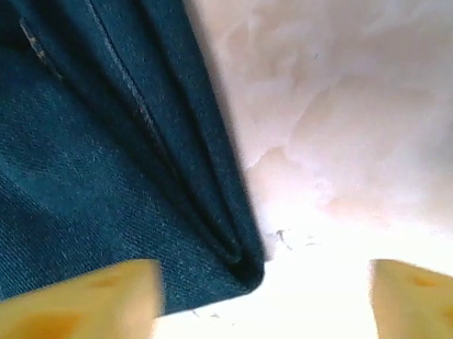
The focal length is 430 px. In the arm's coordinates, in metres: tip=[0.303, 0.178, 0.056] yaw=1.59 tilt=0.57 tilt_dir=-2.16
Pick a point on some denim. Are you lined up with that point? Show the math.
Denim: pixel (70, 154)
Going straight down, the gripper lands at: (330, 215)
Offset right in the image ≈ -0.084 m
Offset up in the image ≈ 0.016 m
Image right, in the arm's axes = (cos(yaw), sin(yaw)) = (cos(1.59), sin(1.59)) = (-0.019, 1.000)
Image up, in the arm's axes = (-sin(yaw), cos(yaw)) = (-1.000, -0.019)
Move = offset right * image right + offset up * image up = -0.084 * (-0.019, 1.000) + 0.016 * (-1.000, -0.019) = (-0.014, -0.084) m
Goal = tip + move = (0.303, 0.178) + (-0.014, -0.084) = (0.289, 0.094) m
Length of the move = sqrt((-0.014)^2 + (-0.084)^2) = 0.085 m
Lined up (within 0.02 m)? 0.085 >= 0.02, so no
